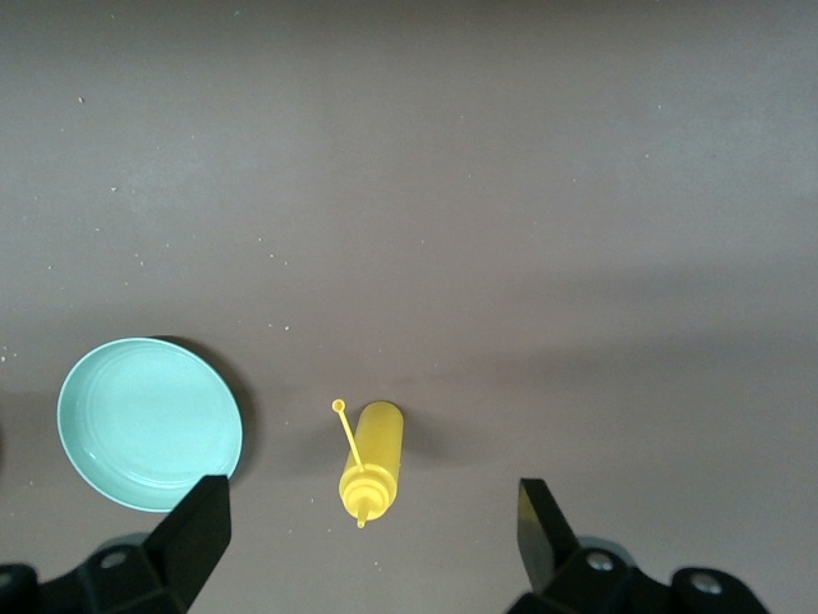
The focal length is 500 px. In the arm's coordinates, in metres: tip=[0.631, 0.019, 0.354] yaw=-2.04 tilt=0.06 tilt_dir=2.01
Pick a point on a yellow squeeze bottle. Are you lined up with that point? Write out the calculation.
Yellow squeeze bottle: at (367, 486)
Spot straight below the gripper: (411, 310)
Offset right in the picture ≈ -0.032 m
Offset up in the picture ≈ -0.115 m
Picture right, in the arm's axes = (cos(yaw), sin(yaw)) = (cos(-2.04), sin(-2.04)) = (-0.452, -0.892)
Picture up, in the arm's axes = (-sin(yaw), cos(yaw)) = (0.892, -0.452)
Move = offset right × picture right + offset up × picture up = -0.032 × (-0.452, -0.892) + (-0.115) × (0.892, -0.452) = (-0.088, 0.081) m
Goal = tip + move = (0.631, 0.019) + (-0.088, 0.081) = (0.543, 0.100) m
Distance to move = √((-0.088)² + 0.081²) = 0.120 m
Lined up (within 0.02 m)? 0.120 ≥ 0.02, so no
